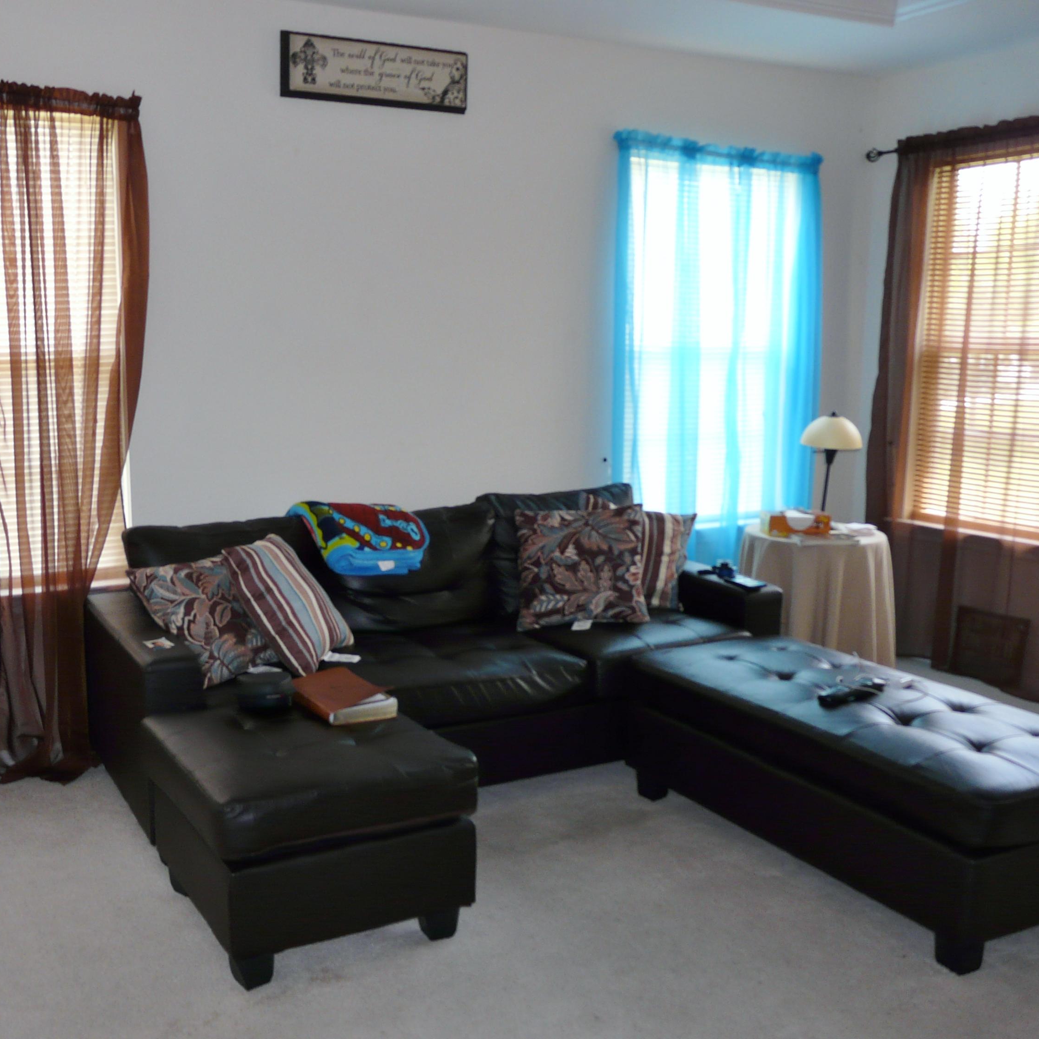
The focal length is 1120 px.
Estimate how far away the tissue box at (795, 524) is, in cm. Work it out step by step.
Edge pixels: (761, 523), (831, 521)
Actual span ~ 26.0 cm
Apparent span = sqrt((831 - 761)**2 + (523 - 521)**2) = 70 px
Depth = focal length * actual span / apparent span = 1120 * 26.0 / 70 = 416.0 cm
